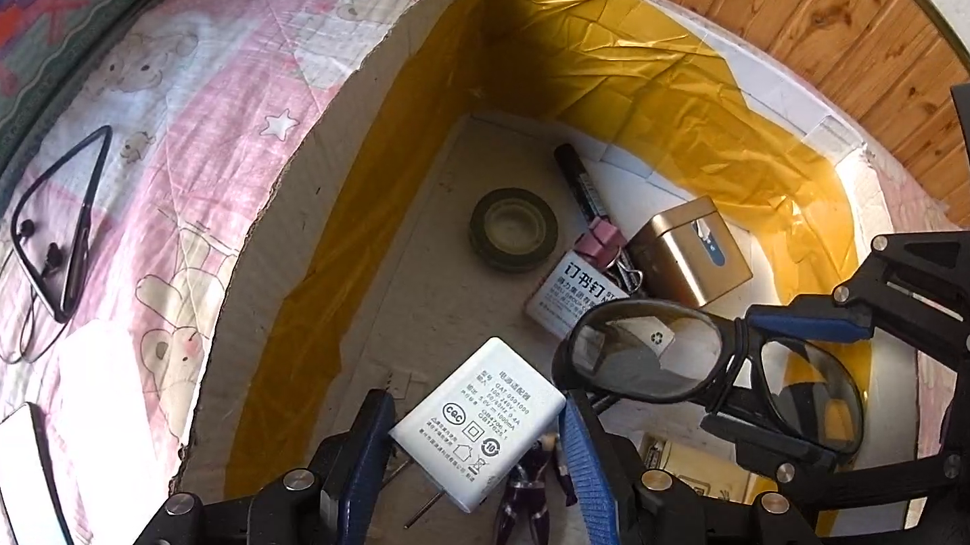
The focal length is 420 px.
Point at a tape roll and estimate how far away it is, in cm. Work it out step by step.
Pixel: (511, 226)
Edge pixels: (469, 230), (557, 230)
Size in the image = 557 - 469 = 88 px
True size ~ 4.8 cm
Depth = focal length * true size / size in the image = 420 * 4.8 / 88 = 22.9 cm
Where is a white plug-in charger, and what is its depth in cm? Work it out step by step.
Pixel: (481, 418)
Edge pixels: (444, 381), (518, 459)
Size in the image = sqrt((518 - 444)**2 + (459 - 381)**2) = 108 px
True size ~ 2.9 cm
Depth = focal length * true size / size in the image = 420 * 2.9 / 108 = 11.3 cm
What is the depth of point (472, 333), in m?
0.205
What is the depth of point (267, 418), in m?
0.117
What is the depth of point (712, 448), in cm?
19.6
